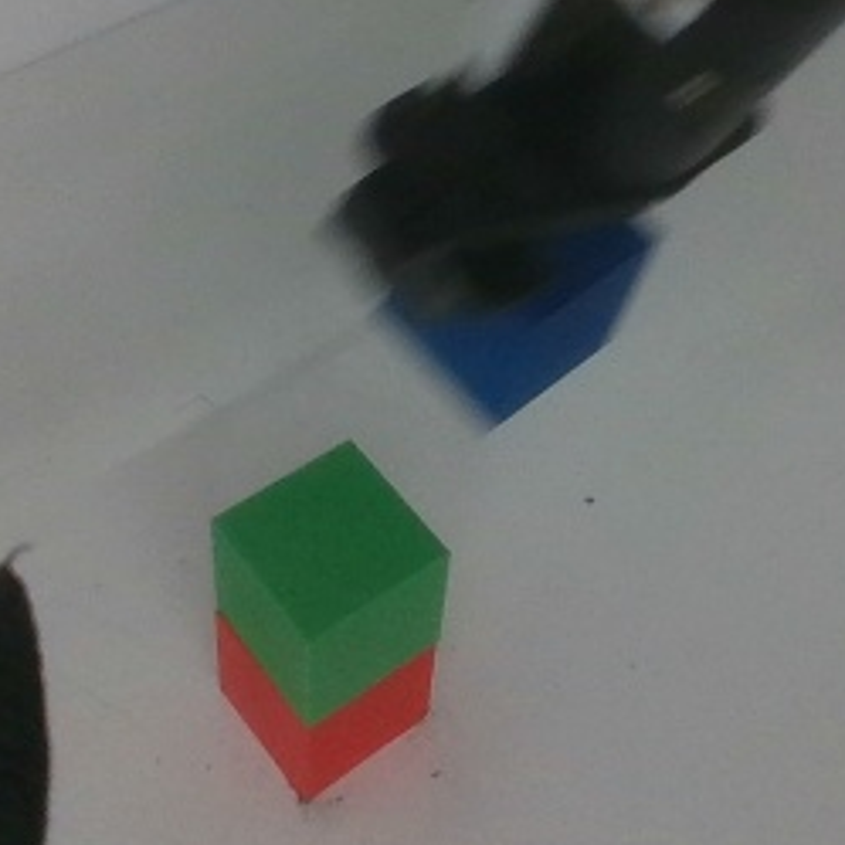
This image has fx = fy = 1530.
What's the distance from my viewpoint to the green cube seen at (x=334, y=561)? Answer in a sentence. The range from the camera to the green cube seen at (x=334, y=561) is 43.3cm.
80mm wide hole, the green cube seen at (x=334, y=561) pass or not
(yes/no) yes
